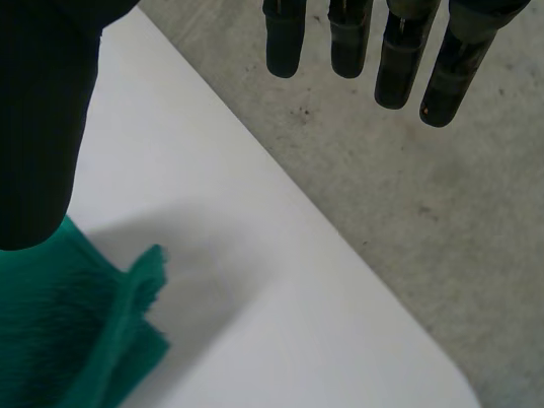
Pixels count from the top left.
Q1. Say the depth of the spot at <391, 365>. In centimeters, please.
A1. 39 centimeters

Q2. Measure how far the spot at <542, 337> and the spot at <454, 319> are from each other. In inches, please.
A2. 4 inches

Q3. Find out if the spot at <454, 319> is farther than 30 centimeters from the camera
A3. Yes

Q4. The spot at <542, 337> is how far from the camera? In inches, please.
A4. 20 inches

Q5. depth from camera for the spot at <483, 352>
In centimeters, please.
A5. 53 centimeters

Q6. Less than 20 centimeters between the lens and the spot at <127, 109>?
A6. No

